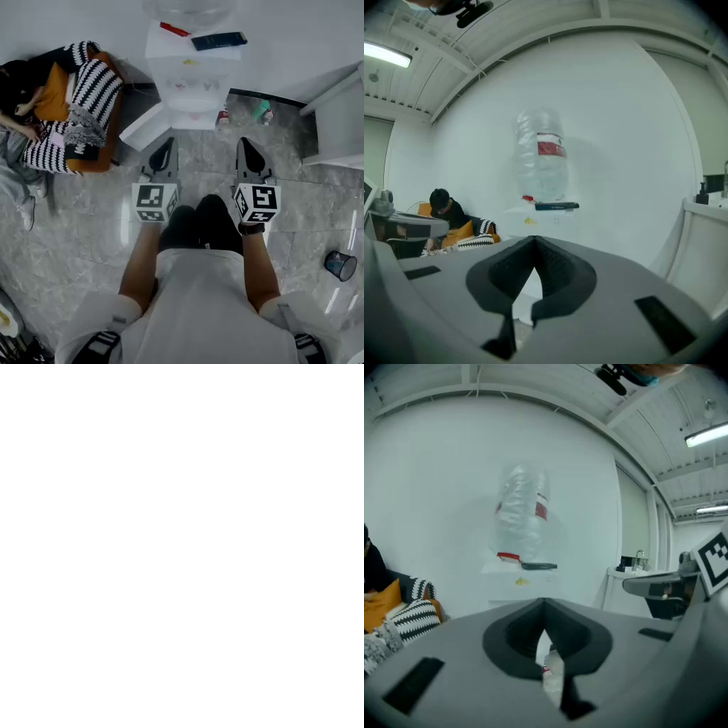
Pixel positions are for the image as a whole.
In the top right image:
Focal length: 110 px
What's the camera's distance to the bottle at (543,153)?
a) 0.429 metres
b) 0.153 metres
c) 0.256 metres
a
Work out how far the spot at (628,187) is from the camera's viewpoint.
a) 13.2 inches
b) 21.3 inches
b
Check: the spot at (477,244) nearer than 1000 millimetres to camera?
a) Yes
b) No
a
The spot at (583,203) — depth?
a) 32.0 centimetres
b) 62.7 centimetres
b
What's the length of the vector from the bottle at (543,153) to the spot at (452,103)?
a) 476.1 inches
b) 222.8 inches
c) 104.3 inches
c
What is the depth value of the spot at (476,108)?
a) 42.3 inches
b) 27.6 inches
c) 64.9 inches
a
